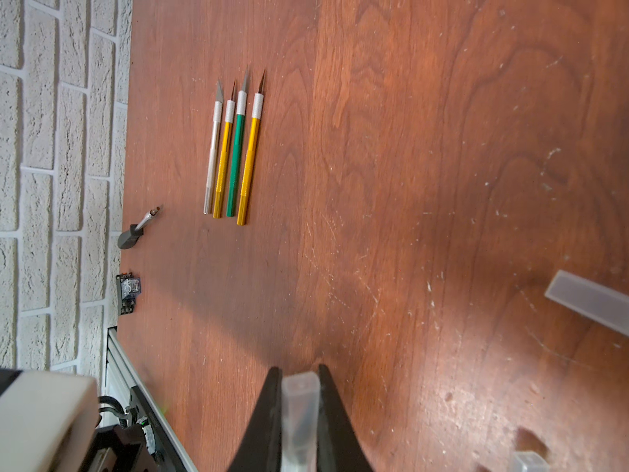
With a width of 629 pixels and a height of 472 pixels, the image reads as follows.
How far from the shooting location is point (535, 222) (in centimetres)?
11.7

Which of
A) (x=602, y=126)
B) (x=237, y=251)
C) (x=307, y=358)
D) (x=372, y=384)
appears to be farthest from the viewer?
(x=237, y=251)

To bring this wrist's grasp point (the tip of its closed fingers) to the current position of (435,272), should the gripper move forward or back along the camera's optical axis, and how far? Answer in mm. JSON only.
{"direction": "forward", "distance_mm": 46}

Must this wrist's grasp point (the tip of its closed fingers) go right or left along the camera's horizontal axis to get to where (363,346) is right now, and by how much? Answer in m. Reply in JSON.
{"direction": "right", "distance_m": 0.035}

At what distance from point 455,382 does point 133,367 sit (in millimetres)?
547

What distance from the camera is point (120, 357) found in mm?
528

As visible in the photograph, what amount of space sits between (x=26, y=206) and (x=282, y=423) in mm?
667

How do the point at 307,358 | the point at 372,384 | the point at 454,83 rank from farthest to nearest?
the point at 307,358 > the point at 372,384 > the point at 454,83

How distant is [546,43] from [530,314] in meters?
0.106

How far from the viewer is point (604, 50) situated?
105mm

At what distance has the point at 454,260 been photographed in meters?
0.137

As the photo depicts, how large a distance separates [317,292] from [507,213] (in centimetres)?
11.9

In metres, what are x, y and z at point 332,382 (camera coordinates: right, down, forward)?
(0.005, 0.044, 0.087)

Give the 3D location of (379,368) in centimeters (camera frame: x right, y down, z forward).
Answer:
(3.8, 7.4, 16.2)

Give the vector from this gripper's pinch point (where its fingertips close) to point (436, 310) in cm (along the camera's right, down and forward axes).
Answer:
(6.8, -1.3, 4.6)

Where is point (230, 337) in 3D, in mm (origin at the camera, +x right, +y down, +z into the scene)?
(-85, 95, 264)

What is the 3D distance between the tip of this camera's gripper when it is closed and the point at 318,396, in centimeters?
1.9

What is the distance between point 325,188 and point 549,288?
12.7cm

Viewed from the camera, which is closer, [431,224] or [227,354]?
[431,224]

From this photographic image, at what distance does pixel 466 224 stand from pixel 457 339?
2.07 inches

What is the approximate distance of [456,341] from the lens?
0.136 meters

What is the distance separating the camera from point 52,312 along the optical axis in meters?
0.512

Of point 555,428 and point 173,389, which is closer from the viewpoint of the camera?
point 555,428

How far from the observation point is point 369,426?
0.543 feet

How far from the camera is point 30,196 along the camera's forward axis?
46.7 centimetres

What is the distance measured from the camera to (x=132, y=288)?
0.447 metres

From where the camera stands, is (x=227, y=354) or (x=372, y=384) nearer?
(x=372, y=384)
